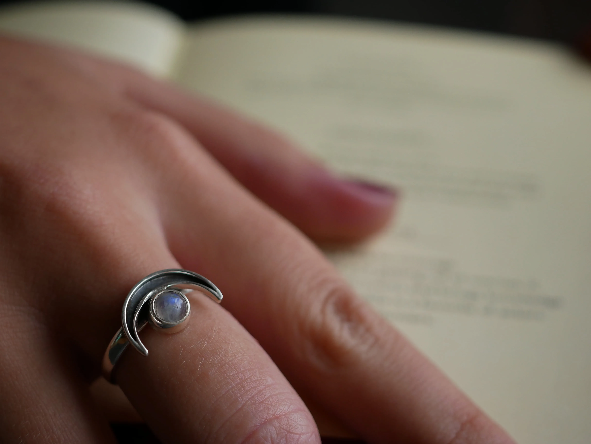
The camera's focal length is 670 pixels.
From this vantage point, how far off is the silver bezel setting?
A. 0.8 inches B. 0.4 inches C. 1.7 inches D. 3.6 inches
-> D
What's the range from the camera to the silver ring at 155,311?
A. 16.4 inches B. 1.7 inches C. 7.7 inches D. 3.6 inches
-> D
